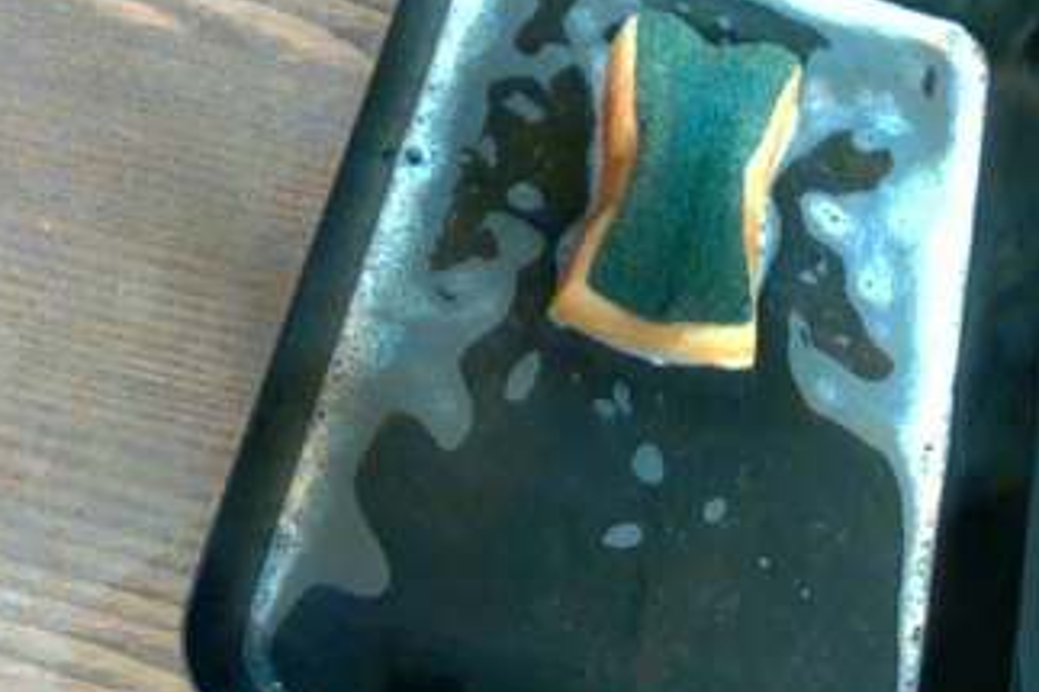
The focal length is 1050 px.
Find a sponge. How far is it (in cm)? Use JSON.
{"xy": [702, 101], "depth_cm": 28.4}
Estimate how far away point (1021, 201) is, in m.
0.305
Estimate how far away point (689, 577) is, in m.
0.275
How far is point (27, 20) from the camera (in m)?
0.293
